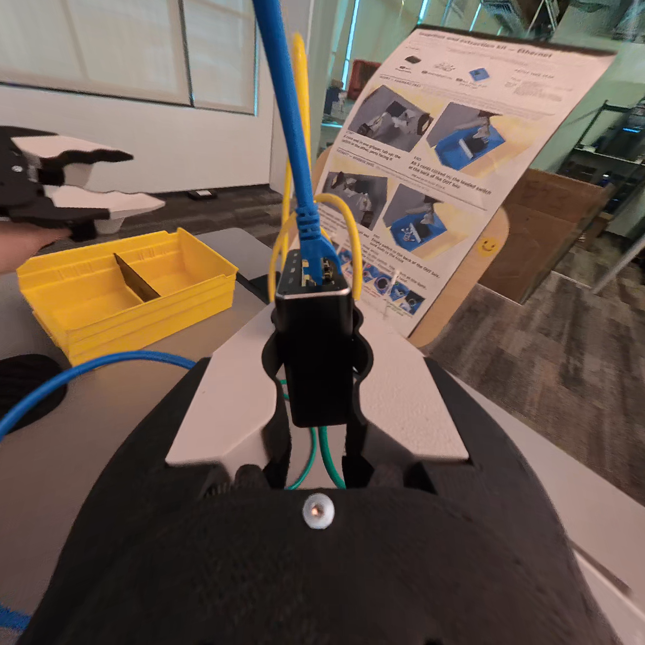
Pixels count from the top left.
By what amount is the surface at x=291, y=462 deeper than the surface at x=269, y=50? (Unit: mm)

322 millimetres.

Find the depth of the surface at x=440, y=39. (Unit: mm)

415 millimetres.

If I'm looking through this camera, how far away is the surface at x=336, y=454? (Unit: mm)

413 millimetres.

